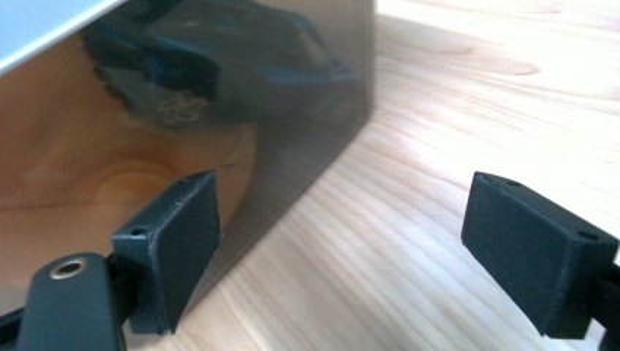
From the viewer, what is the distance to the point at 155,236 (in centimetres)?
6.4

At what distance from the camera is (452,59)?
211 mm

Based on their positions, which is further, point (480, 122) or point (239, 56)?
point (480, 122)

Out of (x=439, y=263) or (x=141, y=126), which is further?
(x=439, y=263)

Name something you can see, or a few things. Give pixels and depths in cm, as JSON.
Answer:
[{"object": "box wall", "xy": [242, 88], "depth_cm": 12.4}]

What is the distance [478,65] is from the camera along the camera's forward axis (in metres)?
0.201

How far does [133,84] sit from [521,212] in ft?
0.369

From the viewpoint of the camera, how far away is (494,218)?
85 mm

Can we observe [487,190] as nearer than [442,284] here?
Yes

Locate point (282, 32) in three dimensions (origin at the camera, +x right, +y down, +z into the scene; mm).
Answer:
(-11, -56, 126)

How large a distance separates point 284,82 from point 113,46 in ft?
0.215

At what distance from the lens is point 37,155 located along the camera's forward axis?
8.6cm

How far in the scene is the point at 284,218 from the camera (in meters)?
0.168

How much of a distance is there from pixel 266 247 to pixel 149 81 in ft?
0.310

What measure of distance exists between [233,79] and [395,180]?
95 millimetres

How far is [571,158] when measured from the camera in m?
0.148

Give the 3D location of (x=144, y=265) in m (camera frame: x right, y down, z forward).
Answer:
(-0.034, 0.018, 0.064)

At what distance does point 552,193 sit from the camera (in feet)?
0.462
